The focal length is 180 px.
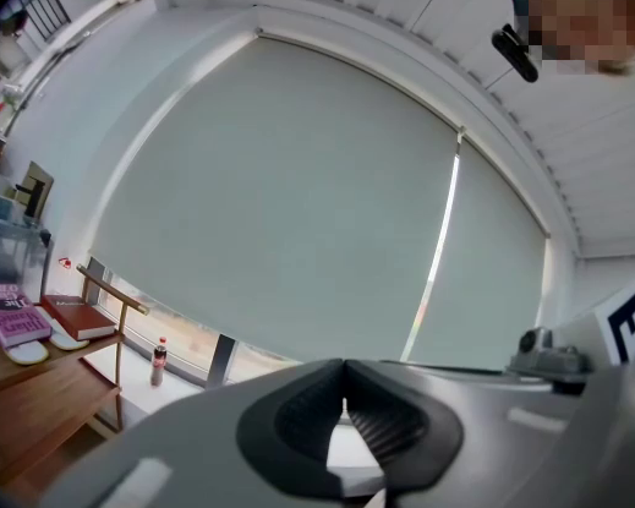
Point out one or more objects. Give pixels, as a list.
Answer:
- red book [80,320]
- small bottle [158,361]
- pink book [11,317]

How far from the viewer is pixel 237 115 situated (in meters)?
0.822

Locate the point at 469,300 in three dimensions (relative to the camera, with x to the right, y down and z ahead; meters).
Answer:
(0.939, 0.281, 0.907)

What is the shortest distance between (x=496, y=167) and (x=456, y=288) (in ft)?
3.977

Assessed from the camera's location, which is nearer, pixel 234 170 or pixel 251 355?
pixel 234 170

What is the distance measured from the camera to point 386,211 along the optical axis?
877 mm

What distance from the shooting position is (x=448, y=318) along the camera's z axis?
86.8 centimetres

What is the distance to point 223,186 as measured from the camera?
0.775m

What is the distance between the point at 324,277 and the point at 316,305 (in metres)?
0.127

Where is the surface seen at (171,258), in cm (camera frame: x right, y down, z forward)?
(-63.2, 1.2, 70.8)

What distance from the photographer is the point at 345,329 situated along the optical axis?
780mm

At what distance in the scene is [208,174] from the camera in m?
0.771

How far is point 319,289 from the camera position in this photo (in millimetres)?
785

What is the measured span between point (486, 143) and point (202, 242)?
2.034 meters

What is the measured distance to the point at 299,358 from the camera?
0.735m

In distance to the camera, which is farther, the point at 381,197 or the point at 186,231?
the point at 381,197

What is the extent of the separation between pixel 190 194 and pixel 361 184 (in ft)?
2.622
